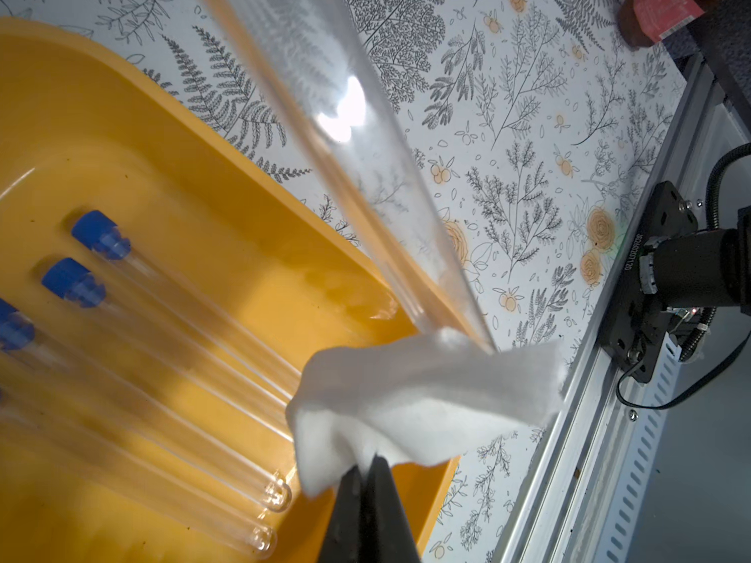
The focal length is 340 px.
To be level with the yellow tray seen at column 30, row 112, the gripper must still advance 8.6 cm.
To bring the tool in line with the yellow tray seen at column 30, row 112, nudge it left.
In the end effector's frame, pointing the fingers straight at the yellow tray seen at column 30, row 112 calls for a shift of 13.2 cm left and 8.3 cm up.
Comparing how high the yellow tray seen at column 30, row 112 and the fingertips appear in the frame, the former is higher.
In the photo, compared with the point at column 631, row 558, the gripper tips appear higher.
